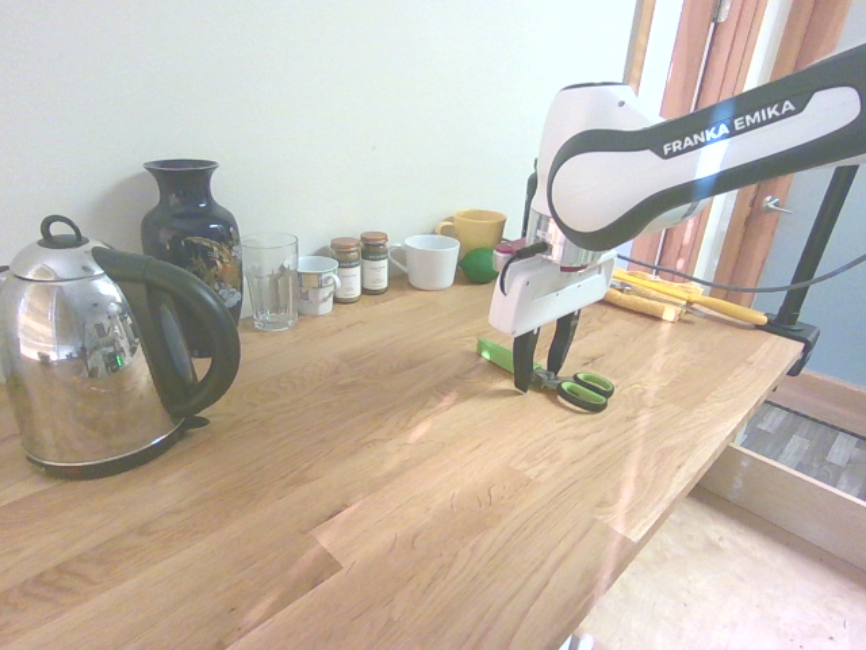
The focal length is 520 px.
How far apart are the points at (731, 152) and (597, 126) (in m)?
0.171
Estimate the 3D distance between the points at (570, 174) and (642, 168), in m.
0.057
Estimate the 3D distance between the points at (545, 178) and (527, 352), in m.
0.201
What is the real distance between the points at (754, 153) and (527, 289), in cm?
24.7
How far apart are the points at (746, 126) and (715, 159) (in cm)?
2.6
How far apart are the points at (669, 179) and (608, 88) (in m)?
0.159
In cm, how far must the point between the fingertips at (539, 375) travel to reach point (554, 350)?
4.2
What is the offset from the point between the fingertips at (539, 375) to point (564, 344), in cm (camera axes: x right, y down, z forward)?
3.3, -4.1, -0.3
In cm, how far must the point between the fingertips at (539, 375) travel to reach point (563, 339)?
5.7
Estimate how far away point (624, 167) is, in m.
0.400
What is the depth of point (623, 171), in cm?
40.0
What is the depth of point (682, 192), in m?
0.382
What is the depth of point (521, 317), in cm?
56.8
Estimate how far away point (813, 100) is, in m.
0.322
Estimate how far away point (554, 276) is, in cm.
58.1
